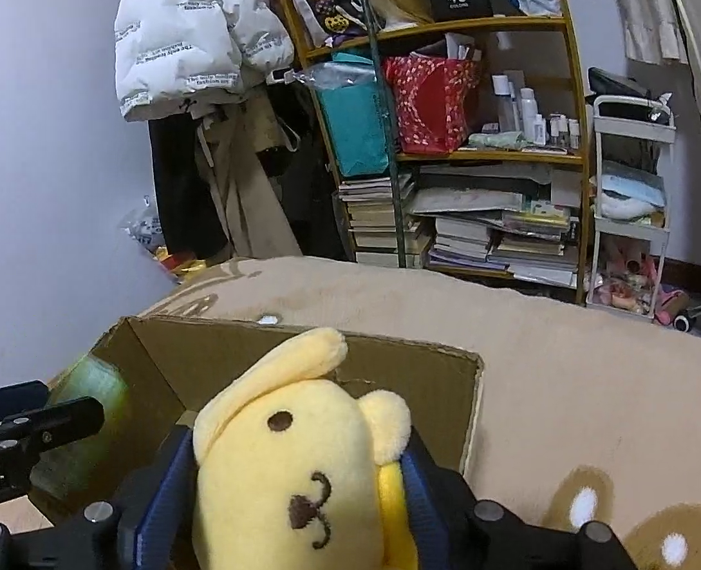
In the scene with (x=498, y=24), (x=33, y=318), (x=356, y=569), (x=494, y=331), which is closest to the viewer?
(x=356, y=569)

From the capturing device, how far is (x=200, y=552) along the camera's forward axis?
0.256 feet

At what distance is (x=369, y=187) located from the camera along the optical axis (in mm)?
1033

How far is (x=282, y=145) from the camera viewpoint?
1.123 metres

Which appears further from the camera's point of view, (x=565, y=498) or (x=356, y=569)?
(x=565, y=498)

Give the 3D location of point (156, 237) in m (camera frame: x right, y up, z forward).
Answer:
(-0.592, 0.158, 1.118)

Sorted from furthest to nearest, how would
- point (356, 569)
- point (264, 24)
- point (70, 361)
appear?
1. point (70, 361)
2. point (264, 24)
3. point (356, 569)

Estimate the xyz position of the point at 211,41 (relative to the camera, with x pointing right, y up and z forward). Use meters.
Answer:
(-0.281, 0.553, 0.726)

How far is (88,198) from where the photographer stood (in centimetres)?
101.6

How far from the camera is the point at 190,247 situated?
1.116m

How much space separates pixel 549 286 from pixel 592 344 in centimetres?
72.9

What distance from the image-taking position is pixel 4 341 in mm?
838

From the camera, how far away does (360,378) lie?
203mm

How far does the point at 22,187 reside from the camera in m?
0.839

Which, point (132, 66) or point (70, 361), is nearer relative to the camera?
point (132, 66)

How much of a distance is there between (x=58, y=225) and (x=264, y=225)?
644 mm

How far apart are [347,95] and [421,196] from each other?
0.335 m

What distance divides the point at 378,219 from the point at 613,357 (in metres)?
0.833

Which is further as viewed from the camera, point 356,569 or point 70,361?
point 70,361

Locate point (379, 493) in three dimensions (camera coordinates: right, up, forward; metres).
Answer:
(0.009, -0.051, 0.089)

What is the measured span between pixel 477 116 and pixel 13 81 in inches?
52.13

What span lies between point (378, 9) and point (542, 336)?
35.55 inches

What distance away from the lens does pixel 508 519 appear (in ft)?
0.227
